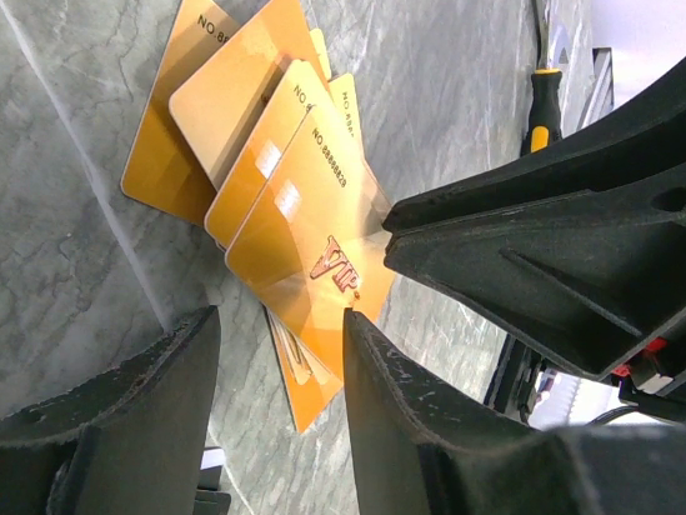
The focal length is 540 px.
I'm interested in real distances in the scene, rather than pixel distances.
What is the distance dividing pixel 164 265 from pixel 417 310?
0.162 m

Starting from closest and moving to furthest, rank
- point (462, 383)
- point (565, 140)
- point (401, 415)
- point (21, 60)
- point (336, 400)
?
point (401, 415), point (21, 60), point (565, 140), point (336, 400), point (462, 383)

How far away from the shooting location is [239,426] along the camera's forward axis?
0.560 feet

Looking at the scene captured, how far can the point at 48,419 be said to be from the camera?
0.070 meters

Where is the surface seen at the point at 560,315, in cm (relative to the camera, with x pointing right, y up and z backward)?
(7.2, -1.9, -18.7)

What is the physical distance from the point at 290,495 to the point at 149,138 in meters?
0.144

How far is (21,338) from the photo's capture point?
0.348ft

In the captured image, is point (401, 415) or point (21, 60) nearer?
point (401, 415)

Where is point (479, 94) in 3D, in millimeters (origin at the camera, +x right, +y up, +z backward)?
(71, 86, -291)

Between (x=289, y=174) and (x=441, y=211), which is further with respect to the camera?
(x=441, y=211)

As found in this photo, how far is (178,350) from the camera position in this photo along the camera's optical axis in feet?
0.342

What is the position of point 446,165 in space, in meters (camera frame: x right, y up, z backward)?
(0.051, 0.045, -0.271)

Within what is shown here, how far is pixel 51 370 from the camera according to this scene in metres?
0.113

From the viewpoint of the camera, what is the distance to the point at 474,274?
178 millimetres

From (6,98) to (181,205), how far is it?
0.048 m

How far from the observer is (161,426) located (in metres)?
0.086

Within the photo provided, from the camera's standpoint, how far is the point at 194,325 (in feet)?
0.400

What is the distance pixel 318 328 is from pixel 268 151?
0.061 m

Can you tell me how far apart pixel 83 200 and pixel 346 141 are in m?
0.083

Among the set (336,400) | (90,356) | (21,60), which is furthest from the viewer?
(336,400)

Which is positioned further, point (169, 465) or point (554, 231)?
point (554, 231)

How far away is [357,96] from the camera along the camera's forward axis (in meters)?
0.196

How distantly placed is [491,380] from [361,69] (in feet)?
0.933
